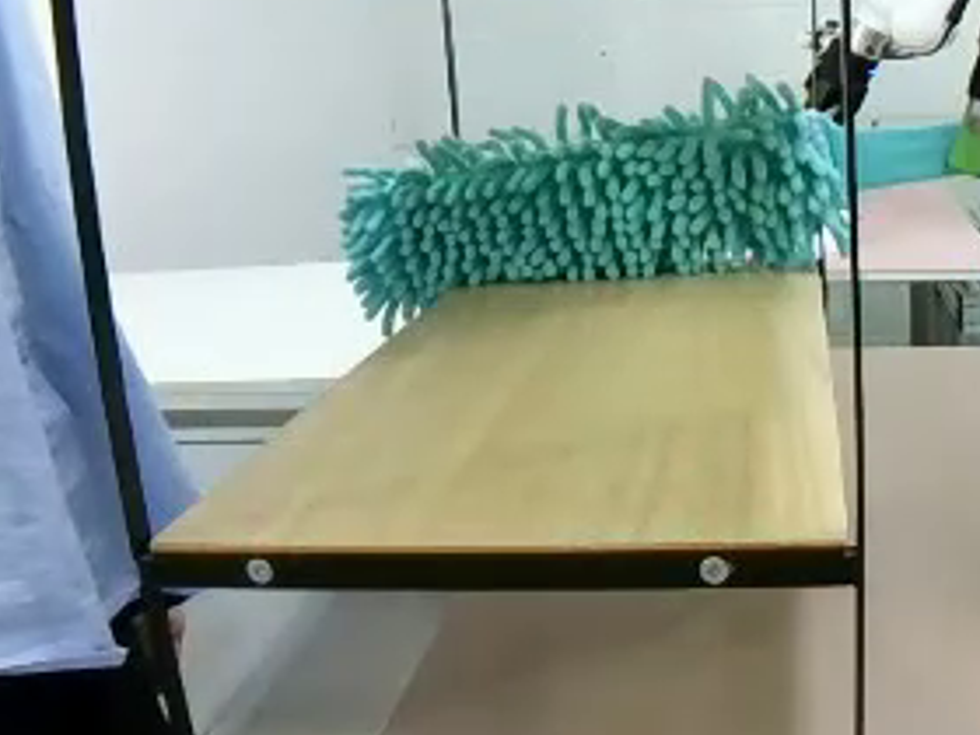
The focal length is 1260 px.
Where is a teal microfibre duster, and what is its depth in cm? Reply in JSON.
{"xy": [733, 187], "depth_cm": 61.8}
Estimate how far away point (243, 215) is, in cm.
243.3
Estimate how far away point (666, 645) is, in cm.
61.6
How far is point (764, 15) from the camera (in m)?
3.393
